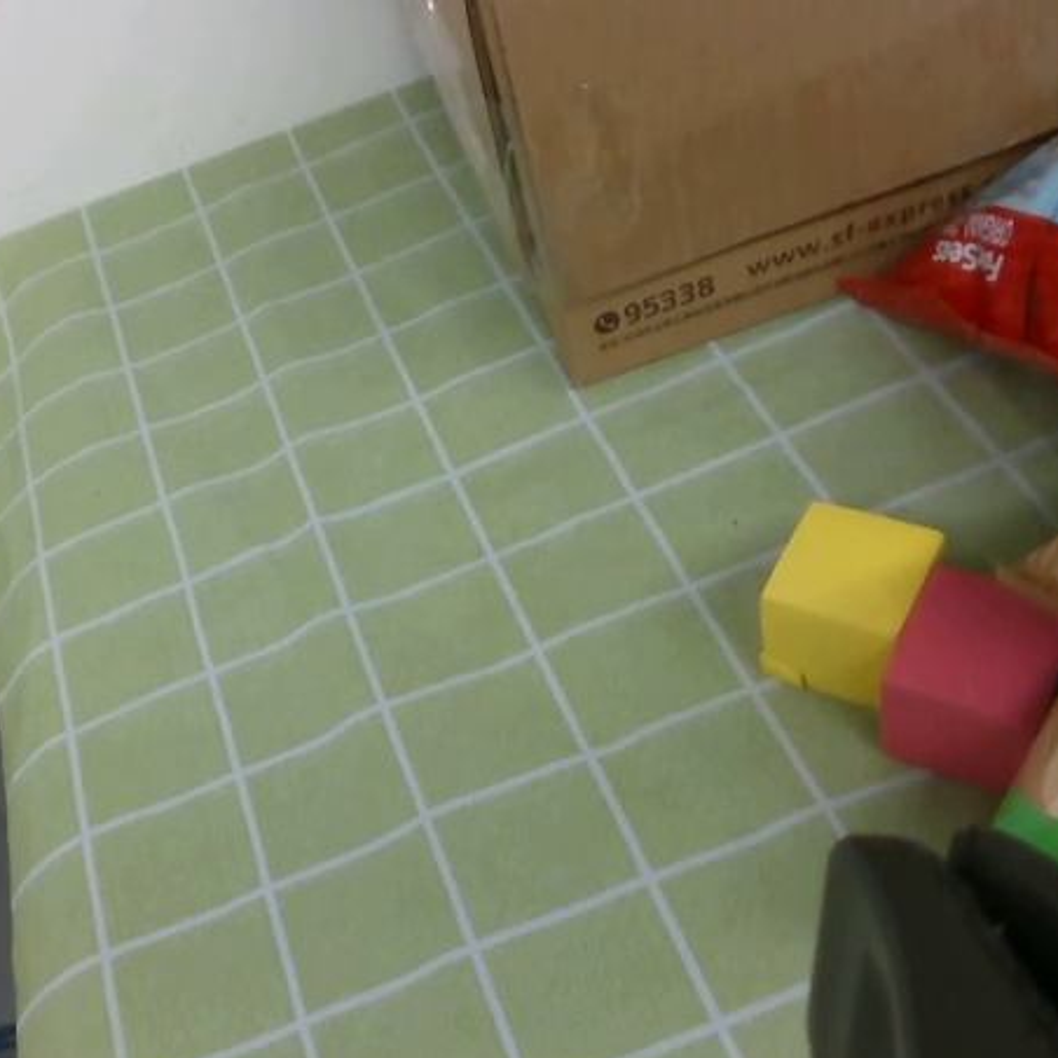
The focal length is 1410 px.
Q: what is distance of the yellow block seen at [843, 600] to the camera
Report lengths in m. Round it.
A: Looks like 0.36 m.
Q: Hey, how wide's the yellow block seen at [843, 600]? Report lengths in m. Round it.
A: That'd be about 0.04 m.
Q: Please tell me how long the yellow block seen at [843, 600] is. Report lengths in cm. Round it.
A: About 5 cm, I think.
